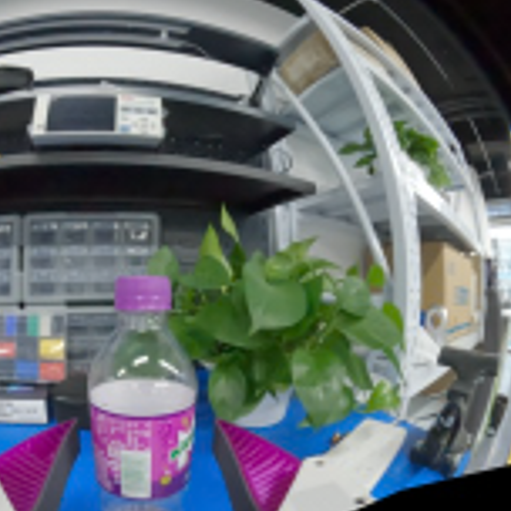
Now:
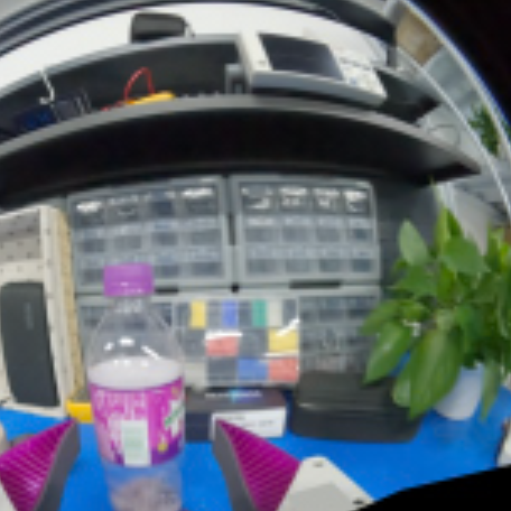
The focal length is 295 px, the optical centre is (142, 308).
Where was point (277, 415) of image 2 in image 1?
[39, 405]
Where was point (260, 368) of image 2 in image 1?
[33, 368]
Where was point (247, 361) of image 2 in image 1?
[22, 362]
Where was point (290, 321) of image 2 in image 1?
[58, 332]
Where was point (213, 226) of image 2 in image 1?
[7, 256]
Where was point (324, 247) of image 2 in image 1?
[100, 272]
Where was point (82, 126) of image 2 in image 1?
out of view
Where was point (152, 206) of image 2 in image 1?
out of view
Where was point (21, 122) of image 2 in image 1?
out of view
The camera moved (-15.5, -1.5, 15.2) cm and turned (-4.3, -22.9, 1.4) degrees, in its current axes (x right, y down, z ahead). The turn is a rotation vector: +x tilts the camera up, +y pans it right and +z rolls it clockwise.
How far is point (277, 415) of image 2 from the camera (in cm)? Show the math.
Match in image 1: (39, 405)
Lens distortion: too large to triangulate
Depth: about 33.9 cm
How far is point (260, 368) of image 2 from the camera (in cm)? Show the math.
Match in image 1: (33, 368)
Lens distortion: too large to triangulate
Depth: about 39.9 cm
